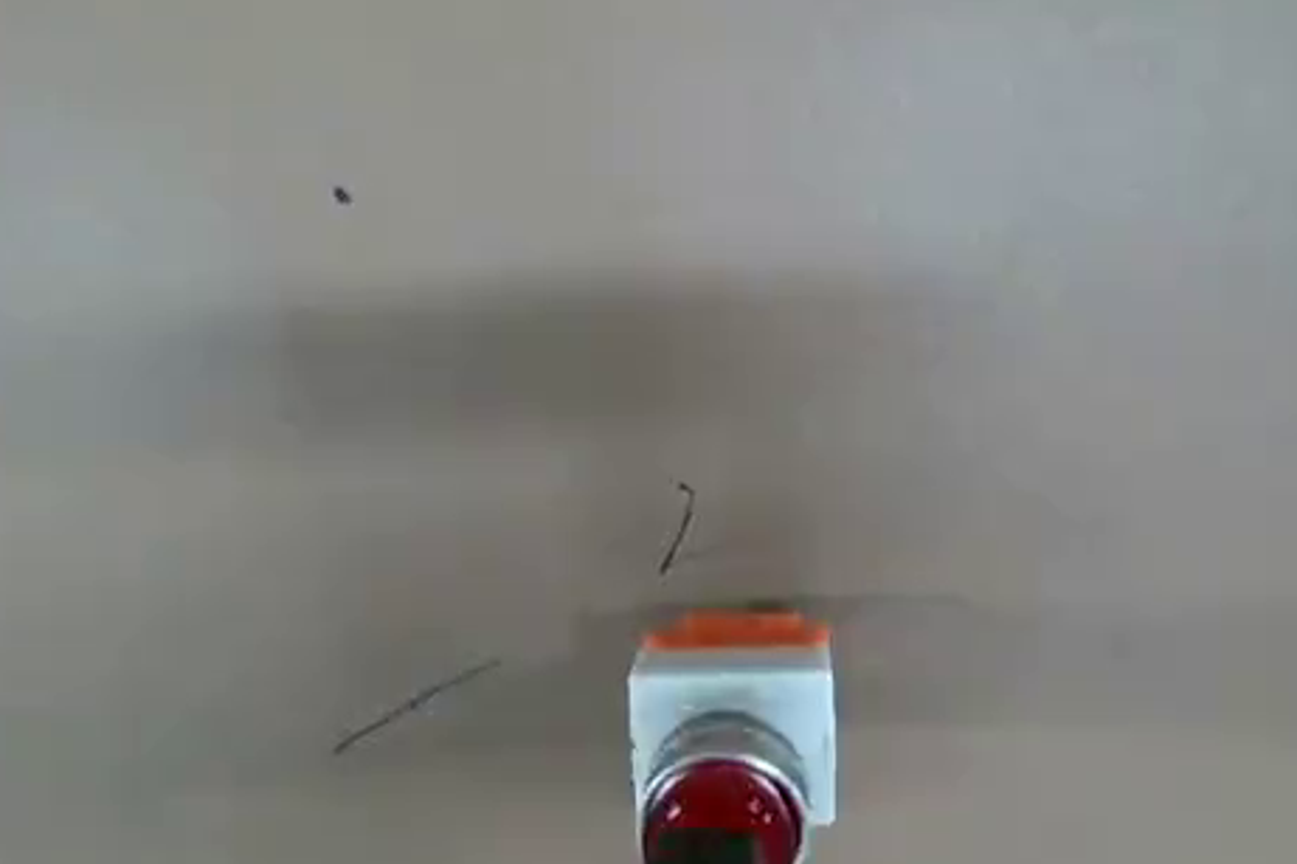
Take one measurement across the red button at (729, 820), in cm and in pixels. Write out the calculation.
Real span ~ 2.3 cm
Opposite edges: (661, 792), (796, 848)
Span in pixels = sqrt((796 - 661)**2 + (848 - 792)**2) = 146 px
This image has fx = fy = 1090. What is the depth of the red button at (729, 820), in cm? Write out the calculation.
Distance = focal length * real span / span in pixels = 1090 * 2.3 / 146 = 17.2 cm
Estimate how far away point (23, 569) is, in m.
0.244
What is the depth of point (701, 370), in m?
0.231
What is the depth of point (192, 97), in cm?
22.2
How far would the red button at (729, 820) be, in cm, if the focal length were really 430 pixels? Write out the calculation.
Distance = focal length * real span / span in pixels = 430 * 2.3 / 146 = 6.8 cm
